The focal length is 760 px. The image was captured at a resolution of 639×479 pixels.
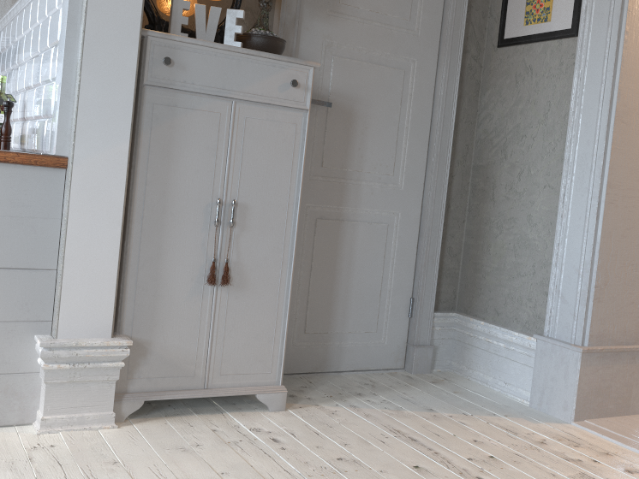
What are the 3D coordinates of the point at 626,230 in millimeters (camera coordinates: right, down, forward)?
(1256, -37, 3080)

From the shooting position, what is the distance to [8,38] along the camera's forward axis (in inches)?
140

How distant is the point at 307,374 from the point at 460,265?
95cm

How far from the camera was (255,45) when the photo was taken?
9.03 feet

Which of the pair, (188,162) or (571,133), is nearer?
(188,162)

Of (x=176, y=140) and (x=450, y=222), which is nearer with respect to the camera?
(x=176, y=140)

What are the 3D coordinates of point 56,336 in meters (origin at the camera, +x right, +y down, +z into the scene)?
(-0.82, 0.30, 2.38)

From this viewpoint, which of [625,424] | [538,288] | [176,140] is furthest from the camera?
[538,288]

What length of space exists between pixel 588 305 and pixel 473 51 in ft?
4.43

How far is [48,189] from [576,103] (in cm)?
209

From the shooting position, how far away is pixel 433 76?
3500 mm

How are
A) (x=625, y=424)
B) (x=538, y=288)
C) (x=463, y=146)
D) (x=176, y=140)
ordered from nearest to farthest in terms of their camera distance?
1. (x=176, y=140)
2. (x=625, y=424)
3. (x=538, y=288)
4. (x=463, y=146)

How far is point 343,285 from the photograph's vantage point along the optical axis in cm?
339

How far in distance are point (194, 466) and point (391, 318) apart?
1513 millimetres

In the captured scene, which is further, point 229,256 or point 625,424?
point 625,424

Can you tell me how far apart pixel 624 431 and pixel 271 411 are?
138 centimetres

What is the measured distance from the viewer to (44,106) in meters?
2.55

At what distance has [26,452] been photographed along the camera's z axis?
222cm

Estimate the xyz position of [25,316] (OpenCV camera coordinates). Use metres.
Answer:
(-0.91, 0.24, 2.38)

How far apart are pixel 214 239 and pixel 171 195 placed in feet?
0.72

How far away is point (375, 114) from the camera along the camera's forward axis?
3368 millimetres

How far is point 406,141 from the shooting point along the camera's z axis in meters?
3.47

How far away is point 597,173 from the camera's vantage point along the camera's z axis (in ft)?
9.87
